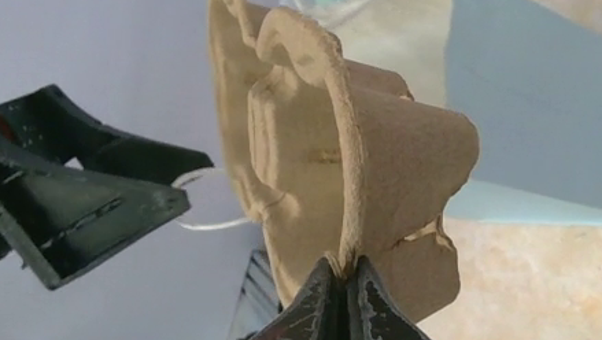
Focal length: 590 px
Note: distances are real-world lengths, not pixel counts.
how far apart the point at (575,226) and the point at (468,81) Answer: 27.1 cm
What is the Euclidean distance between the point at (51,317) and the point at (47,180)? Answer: 66.4 cm
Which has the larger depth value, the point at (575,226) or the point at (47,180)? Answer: the point at (575,226)
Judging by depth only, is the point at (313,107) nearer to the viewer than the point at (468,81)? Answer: yep
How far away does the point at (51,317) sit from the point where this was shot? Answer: 90.6 cm
